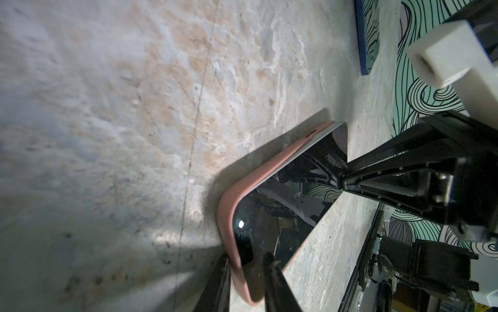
**Question:** The blue-edged flat slab at <371, 33>, left of the hand or right of it?
**Answer:** I'd say right.

**Question:** What's the vertical misalignment between the gripper heading and the blue-edged flat slab at <371, 33>, seen in the wrist cam?
**Answer:** Shift 4.9in up to line up.

**Question:** By how much should the gripper move forward to bring its tips level with the blue-edged flat slab at <371, 33>?
**Answer:** 8.2in ahead.

